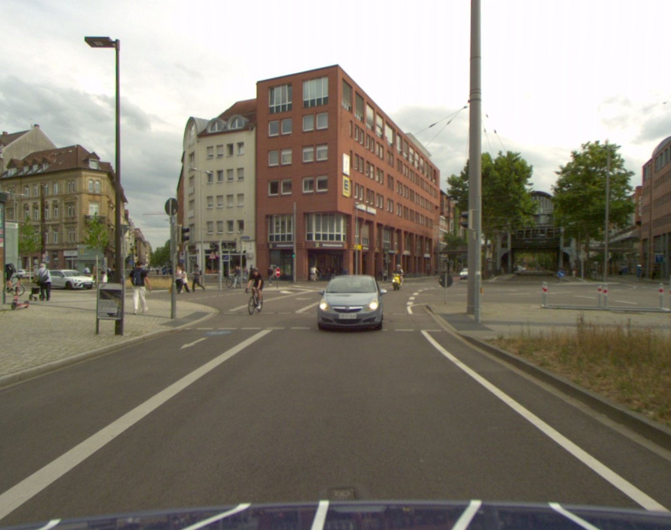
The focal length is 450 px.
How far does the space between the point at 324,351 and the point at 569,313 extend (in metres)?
10.2

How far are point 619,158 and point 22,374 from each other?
68.3 m

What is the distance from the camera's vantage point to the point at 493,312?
49.7ft

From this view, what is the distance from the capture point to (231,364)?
8123mm

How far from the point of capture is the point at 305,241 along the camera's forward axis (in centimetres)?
4799

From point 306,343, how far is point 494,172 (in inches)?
1885

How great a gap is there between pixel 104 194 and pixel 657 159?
290ft

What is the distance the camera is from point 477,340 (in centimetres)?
897

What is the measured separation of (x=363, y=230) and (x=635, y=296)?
3343 centimetres

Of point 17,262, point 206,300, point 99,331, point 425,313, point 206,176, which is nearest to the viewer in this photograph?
point 99,331

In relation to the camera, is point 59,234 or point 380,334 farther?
point 59,234

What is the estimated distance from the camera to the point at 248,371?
744cm

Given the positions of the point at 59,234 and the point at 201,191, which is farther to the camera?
the point at 59,234

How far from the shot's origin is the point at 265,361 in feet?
27.1

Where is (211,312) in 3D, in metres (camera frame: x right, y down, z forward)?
(-4.95, 1.89, 17.66)

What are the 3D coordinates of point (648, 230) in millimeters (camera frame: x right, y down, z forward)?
(54821, -6046, 80562)

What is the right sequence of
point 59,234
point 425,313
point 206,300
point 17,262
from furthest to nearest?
point 59,234, point 17,262, point 206,300, point 425,313

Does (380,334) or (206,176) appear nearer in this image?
(380,334)

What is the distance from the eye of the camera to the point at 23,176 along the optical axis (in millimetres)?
66980

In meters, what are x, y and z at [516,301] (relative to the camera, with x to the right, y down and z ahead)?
(7.54, 1.54, 18.99)

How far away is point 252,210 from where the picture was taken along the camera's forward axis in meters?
50.5

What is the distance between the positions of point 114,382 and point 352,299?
251 inches

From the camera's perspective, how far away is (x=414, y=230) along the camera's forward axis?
75.6 meters
